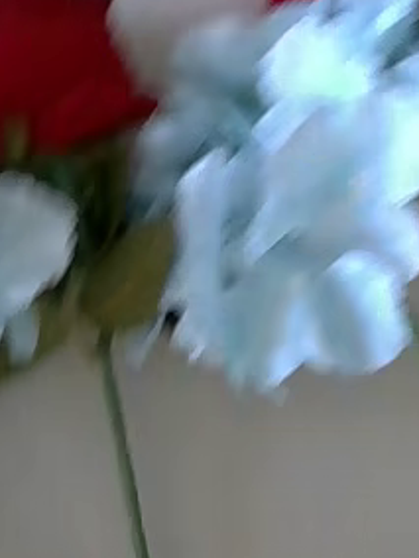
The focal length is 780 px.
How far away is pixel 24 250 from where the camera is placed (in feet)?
0.819

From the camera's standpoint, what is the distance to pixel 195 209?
0.742ft

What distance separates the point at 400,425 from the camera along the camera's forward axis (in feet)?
1.129

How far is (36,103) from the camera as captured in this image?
0.262m

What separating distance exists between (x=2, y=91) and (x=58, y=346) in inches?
4.18

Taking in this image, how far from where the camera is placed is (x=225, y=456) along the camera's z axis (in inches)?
13.03

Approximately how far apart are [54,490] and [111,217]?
11.7 centimetres

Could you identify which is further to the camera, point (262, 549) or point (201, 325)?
point (262, 549)

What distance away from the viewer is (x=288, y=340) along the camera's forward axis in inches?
9.31

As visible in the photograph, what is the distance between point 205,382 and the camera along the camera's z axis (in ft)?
1.086

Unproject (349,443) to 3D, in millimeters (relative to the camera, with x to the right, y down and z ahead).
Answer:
(62, 73, 340)

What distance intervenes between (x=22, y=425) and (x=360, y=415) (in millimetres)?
146

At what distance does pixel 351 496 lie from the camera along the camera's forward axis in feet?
1.112

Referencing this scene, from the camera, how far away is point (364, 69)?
23.6 centimetres

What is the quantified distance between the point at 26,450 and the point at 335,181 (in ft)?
0.575

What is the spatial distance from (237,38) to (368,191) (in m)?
0.081

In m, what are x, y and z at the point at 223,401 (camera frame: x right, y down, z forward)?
(0.006, 0.053, 0.332)

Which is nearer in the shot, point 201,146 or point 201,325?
point 201,325

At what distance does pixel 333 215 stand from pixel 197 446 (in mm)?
139

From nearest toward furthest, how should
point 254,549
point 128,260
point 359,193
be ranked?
1. point 359,193
2. point 128,260
3. point 254,549

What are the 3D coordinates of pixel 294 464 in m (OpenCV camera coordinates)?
(0.037, 0.081, 0.336)

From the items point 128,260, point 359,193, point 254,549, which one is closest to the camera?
point 359,193

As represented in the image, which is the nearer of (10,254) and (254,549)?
(10,254)
